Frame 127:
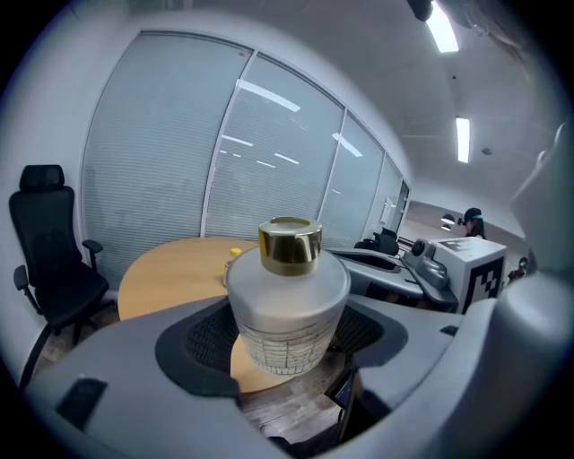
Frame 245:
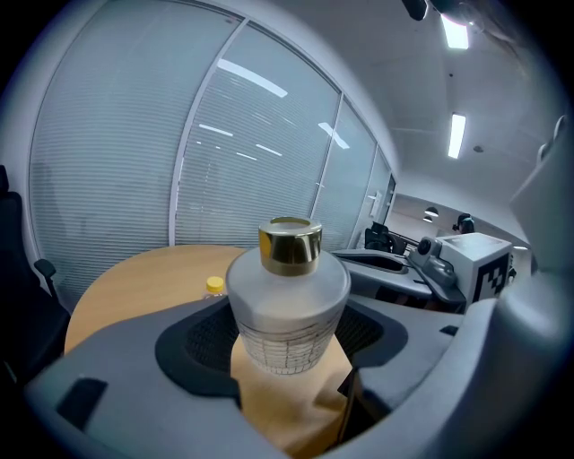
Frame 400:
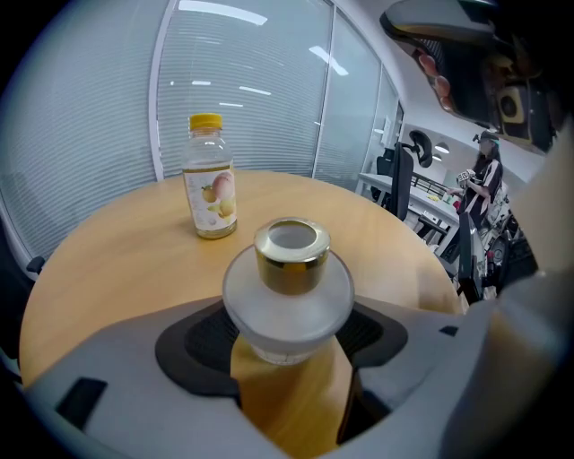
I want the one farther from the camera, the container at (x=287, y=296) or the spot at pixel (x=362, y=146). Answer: the spot at pixel (x=362, y=146)
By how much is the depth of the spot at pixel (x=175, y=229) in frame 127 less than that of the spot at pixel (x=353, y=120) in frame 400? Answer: 24.6 centimetres
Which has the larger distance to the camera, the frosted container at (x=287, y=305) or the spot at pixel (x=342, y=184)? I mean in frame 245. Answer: the spot at pixel (x=342, y=184)
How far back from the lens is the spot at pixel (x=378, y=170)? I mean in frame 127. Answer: ~170.8 centimetres
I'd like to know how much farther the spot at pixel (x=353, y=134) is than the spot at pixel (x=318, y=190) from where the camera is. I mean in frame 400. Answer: ~70.9 centimetres
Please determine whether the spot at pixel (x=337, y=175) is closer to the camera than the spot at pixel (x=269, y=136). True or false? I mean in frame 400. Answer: false
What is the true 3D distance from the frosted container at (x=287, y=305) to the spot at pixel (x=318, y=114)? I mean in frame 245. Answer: ~132.5 centimetres
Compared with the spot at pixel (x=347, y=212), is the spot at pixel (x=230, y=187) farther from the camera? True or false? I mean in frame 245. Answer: false
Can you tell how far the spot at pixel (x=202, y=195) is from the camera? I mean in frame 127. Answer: ~84.2 centimetres
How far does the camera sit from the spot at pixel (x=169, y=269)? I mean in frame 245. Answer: ~44.8 centimetres
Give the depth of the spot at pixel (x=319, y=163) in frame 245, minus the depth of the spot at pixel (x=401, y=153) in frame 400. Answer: 67.8 centimetres
